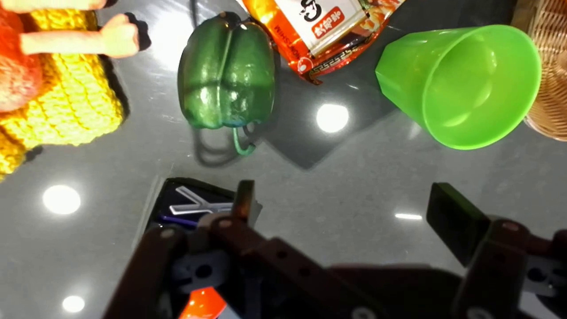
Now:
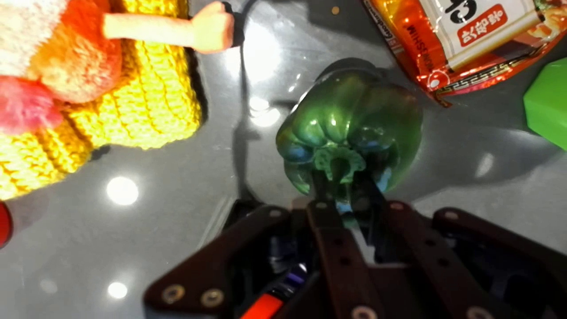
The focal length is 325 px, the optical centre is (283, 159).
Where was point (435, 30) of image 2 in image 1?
[294, 28]
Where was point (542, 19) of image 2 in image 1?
[368, 16]
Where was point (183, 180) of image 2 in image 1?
[116, 168]
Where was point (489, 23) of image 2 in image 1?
[332, 20]
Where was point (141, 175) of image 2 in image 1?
[77, 169]
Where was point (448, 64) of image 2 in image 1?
[310, 52]
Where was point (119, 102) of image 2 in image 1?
[45, 106]
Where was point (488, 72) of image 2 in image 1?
[339, 56]
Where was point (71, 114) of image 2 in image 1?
[1, 122]
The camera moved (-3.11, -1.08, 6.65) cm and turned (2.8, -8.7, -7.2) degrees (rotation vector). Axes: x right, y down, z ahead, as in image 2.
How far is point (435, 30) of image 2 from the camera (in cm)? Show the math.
Match in image 1: (294, 28)
Lens distortion: small
With the camera's turn undone = (294, 28) rotated by (-2.8, 8.7, 7.2) degrees = (359, 49)
Parallax in x = 359 - 435 = -76 px
Pixels from centre = 359 - 283 = 76 px
Depth = (focal length * move right - pixels from centre * move ahead) / parallax = (325 * (-3.11) - 76 * 6.65) / (-76) = (-1010.75 - 505.4) / (-76) = -1516.15 / (-76) = 19.9 cm
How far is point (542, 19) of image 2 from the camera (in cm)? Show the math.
Match in image 1: (368, 16)
Lens distortion: small
With the camera's turn undone = (368, 16) rotated by (-2.8, 8.7, 7.2) degrees = (438, 42)
Parallax in x = 438 - 542 = -104 px
Pixels from centre = 438 - 283 = 155 px
Depth = (focal length * move right - pixels from centre * move ahead) / parallax = (325 * (-3.11) - 155 * 6.65) / (-104) = (-1010.75 - 1030.75) / (-104) = -2041.5 / (-104) = 19.6 cm
